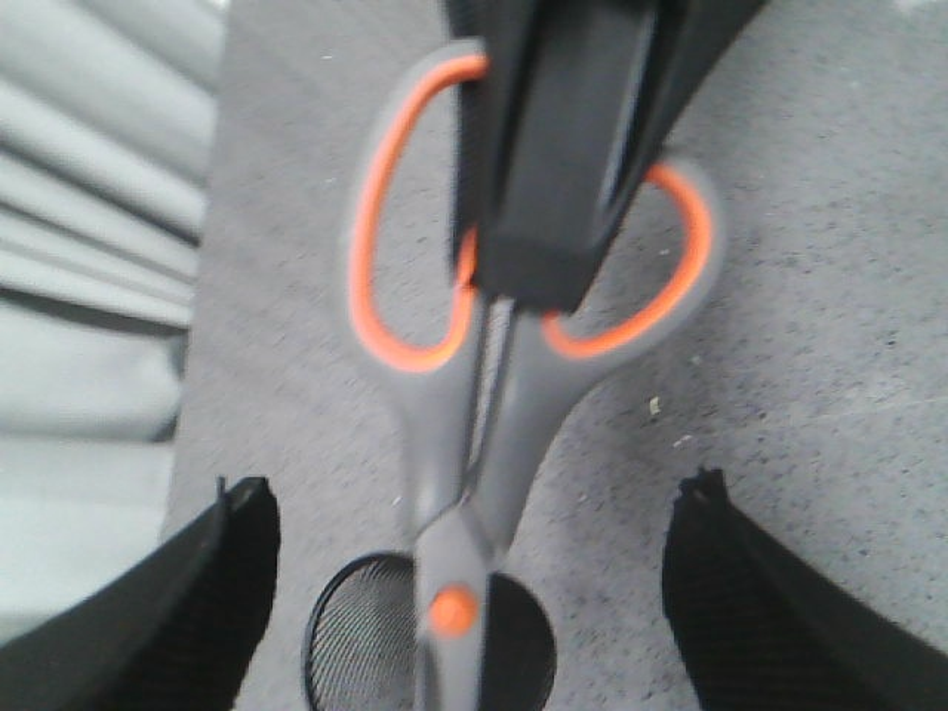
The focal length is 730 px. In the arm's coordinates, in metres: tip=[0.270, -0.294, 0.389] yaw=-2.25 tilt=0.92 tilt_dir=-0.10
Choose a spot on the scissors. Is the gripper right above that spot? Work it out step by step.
Scissors: at (465, 485)
Spot straight below the gripper: (813, 596)
Offset right in the image ≈ -0.021 m
Offset up in the image ≈ 0.014 m
Image right, in the arm's axes = (cos(yaw), sin(yaw)) = (cos(-2.25), sin(-2.25)) = (-0.628, -0.778)
Image up, in the arm's axes = (-sin(yaw), cos(yaw)) = (0.778, -0.628)
Move = offset right × image right + offset up × image up = -0.021 × (-0.628, -0.778) + 0.014 × (0.778, -0.628) = (0.024, 0.008) m
New position = tip + move = (0.270, -0.294) + (0.024, 0.008) = (0.294, -0.286) m
Distance to move = √(0.024² + 0.008²) = 0.025 m
Lined up (within 0.02 m)? 0.025 ≥ 0.02, so no
